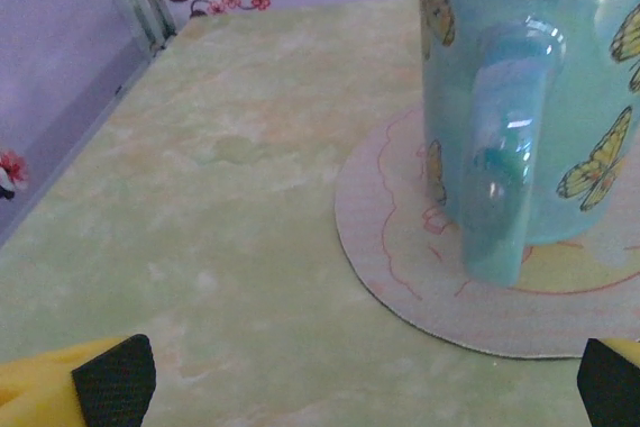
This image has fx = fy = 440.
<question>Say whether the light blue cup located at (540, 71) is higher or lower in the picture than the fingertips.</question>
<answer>higher</answer>
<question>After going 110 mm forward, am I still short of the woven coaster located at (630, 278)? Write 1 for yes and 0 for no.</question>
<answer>0</answer>
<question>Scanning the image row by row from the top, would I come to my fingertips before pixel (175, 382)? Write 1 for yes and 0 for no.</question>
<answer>1</answer>
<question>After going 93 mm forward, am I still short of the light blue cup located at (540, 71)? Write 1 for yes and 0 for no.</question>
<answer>0</answer>
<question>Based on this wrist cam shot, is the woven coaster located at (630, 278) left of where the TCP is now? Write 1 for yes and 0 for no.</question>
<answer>0</answer>
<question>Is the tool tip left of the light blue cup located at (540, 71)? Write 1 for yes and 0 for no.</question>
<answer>1</answer>
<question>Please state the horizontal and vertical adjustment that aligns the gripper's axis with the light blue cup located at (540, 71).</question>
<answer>right 44 mm / up 45 mm</answer>
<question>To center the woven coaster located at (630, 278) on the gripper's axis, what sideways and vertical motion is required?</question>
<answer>right 108 mm / down 44 mm</answer>
